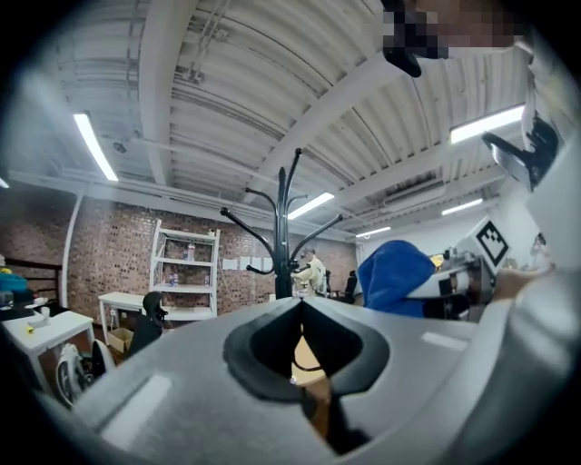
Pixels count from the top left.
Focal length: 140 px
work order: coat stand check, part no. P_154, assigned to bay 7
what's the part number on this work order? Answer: the part number is P_154.
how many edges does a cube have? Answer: a cube has 12 edges.
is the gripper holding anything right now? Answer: doesn't look like it
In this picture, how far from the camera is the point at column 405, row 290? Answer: 0.4 ft
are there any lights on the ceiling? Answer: yes, several long ones
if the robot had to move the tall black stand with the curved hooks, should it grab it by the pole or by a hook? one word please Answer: pole
